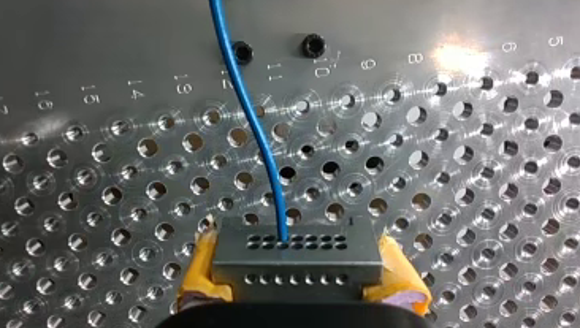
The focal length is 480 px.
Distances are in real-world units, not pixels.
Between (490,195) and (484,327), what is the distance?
2.76 inches

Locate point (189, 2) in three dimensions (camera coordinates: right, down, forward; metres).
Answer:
(-0.041, -0.066, 0.200)

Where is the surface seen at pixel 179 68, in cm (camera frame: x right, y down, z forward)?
(-4.7, -4.0, 20.5)

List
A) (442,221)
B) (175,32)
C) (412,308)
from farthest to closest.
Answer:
(442,221) → (175,32) → (412,308)

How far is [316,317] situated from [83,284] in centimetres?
17.7

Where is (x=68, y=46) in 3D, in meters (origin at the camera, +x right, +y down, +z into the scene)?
(-0.092, -0.049, 0.202)

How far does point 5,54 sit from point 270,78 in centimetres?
11.1

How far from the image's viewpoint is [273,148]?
0.701 feet

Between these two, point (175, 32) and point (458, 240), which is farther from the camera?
point (458, 240)

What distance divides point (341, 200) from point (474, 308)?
0.09m

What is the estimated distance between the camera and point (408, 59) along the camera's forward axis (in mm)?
206

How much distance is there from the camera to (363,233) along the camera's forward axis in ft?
0.44

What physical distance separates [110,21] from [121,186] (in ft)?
0.23

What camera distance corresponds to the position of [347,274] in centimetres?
12.3

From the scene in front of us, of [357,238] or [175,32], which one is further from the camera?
[175,32]

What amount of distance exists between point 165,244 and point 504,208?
6.26 inches

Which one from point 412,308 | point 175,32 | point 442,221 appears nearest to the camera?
point 412,308

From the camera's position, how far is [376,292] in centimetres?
12.2

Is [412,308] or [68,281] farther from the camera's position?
[68,281]

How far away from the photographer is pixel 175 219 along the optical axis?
8.66 inches

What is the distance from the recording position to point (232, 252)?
0.13 m

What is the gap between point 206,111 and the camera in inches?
8.25

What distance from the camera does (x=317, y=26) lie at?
203 millimetres
